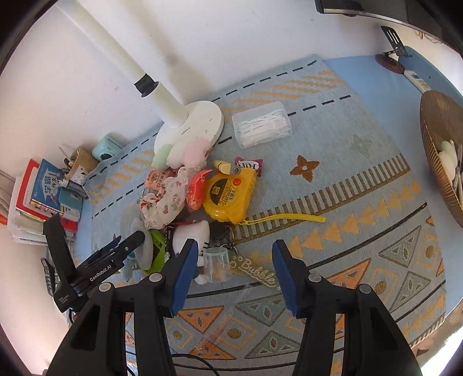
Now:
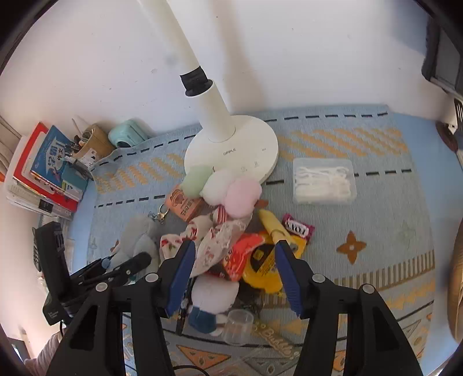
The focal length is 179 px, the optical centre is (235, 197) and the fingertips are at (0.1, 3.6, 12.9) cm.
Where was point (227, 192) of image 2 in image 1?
[185, 153]
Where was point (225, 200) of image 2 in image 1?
[184, 159]
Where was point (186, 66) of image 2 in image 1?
[135, 76]
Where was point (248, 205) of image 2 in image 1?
[200, 155]
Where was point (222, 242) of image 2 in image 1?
[182, 182]
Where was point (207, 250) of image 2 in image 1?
[175, 196]
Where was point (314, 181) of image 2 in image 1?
[254, 127]
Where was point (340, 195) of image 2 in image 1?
[279, 130]
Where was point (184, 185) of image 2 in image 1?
[154, 162]
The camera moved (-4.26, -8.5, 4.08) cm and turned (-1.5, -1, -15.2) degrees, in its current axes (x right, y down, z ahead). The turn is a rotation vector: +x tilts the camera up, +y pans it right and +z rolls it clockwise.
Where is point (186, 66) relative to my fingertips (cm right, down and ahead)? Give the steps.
Match in image 1: (135, 76)
Lens distortion: too large to triangulate
Depth ≈ 16.8 cm
Right of the camera ≈ -6.0 cm
Down from the camera ≈ -15.9 cm
From the fingertips = (right, down, depth) - fingertips = (-6.0, -15.9, 16.8) - (0.1, 3.6, 12.9) = (-6.1, -19.5, 3.9) cm
If I closed now, would that point be between the fingertips? no
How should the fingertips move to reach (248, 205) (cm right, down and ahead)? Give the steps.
Match in image 1: (200, 155)
Lens distortion: small
Corrected for the turn = (200, 155) rotated by (1.5, 1, 15.2) degrees = (216, 143)
Disparity in y = 143 - 205 = -62 px
Pixels from centre = 143 - 197 = -54 px
Depth = (focal length × move down - pixels from centre × move ahead) / disparity = (179 × (-8.5) - (-54) × 4.08) / (-62) = (-1521.5 - (-220.32)) / (-62) = -1301.18 / (-62) = 21.0 cm
Right of the camera = (x - centre x) × depth / focal length = (248 - 235) × 21.0 / 179 = 1.5 cm
Down from the camera = (y - centre y) × depth / focal length = (205 - 197) × 21.0 / 179 = 0.9 cm
From the fingertips = (right, down, depth) - fingertips = (1.5, 0.9, 21.0) - (0.1, 3.6, 12.9) = (1.4, -2.7, 8.1) cm
If I closed now, would that point be between the fingertips? no
